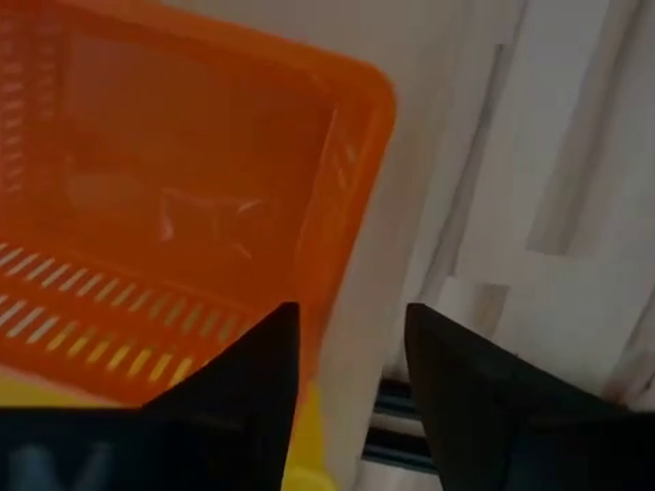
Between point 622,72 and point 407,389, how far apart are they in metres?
0.26

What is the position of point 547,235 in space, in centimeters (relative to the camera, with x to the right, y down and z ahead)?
(15.0, -0.7, 30.3)

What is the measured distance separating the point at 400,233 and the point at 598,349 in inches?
10.17

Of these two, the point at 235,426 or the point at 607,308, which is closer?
the point at 235,426

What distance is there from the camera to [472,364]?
7.3cm

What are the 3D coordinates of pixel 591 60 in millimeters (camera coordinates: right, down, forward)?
(154, -108, 259)

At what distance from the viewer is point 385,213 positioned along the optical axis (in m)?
0.16

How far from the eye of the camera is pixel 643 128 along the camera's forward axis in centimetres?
27.0

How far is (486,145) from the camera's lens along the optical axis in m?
0.28

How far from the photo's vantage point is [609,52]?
0.26 meters

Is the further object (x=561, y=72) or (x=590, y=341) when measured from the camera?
(x=590, y=341)

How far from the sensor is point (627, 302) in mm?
314

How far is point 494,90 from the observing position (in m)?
0.27

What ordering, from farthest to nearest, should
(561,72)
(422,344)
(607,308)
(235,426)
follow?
(607,308), (561,72), (422,344), (235,426)

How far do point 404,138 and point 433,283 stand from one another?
7.77 inches

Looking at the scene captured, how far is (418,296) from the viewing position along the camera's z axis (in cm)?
33.3

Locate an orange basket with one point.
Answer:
(153, 205)
